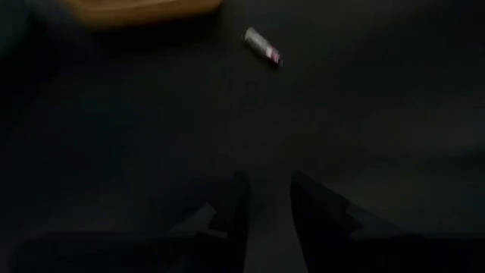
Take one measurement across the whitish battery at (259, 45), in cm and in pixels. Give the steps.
Physical size ≈ 4.7 cm
Opposite edges: (244, 33), (281, 64)
Size in the image = √((281 − 244)² + (64 − 33)²) = 48 px
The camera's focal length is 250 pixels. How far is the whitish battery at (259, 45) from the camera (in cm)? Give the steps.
Depth = focal length × physical size / size in the image = 250 × 4.7 / 48 = 24.5 cm
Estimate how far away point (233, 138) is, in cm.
21.5
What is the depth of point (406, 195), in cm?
22.4
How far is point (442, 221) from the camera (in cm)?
22.4
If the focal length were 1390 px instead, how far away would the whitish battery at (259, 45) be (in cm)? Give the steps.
Depth = focal length × physical size / size in the image = 1390 × 4.7 / 48 = 136.1 cm
